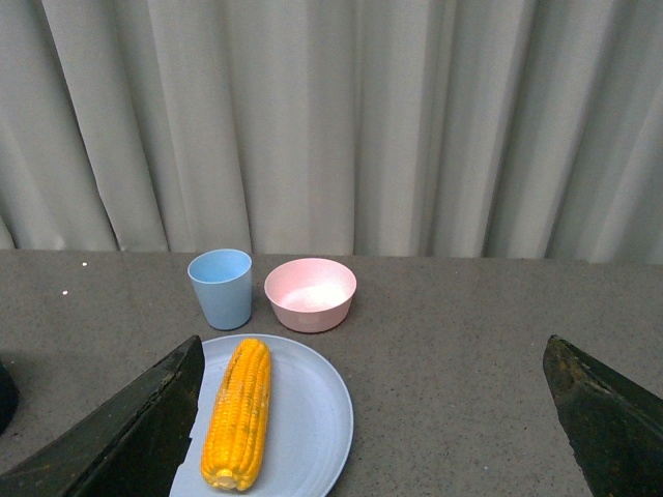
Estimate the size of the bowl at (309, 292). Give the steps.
Real size ~ 11.2 cm
Edges: (266, 295), (352, 295)
Size in pixels = 352 - 266 = 86 px
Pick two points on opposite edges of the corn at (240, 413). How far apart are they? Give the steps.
Real size ~ 4.8 cm
Edges: (213, 408), (266, 419)
Size in pixels = sqrt((266 - 213)**2 + (419 - 408)**2) = 54 px
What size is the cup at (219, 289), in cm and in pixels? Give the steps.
Real size ~ 10.2 cm
Edges: (219, 250), (219, 329)
Size in pixels = 329 - 250 = 79 px
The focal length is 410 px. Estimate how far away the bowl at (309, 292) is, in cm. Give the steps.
Depth = focal length * real size / size in pixels = 410 * 11.2 / 86 = 53.4 cm
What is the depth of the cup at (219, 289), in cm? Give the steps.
Depth = focal length * real size / size in pixels = 410 * 10.2 / 79 = 52.9 cm
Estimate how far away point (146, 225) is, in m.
0.675
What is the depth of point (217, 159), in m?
0.604
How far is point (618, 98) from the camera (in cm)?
56.7
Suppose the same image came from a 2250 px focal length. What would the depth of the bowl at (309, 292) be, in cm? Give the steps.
Depth = focal length * real size / size in pixels = 2250 * 11.2 / 86 = 293.0 cm
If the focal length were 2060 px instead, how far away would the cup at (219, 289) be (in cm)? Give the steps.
Depth = focal length * real size / size in pixels = 2060 * 10.2 / 79 = 266.0 cm
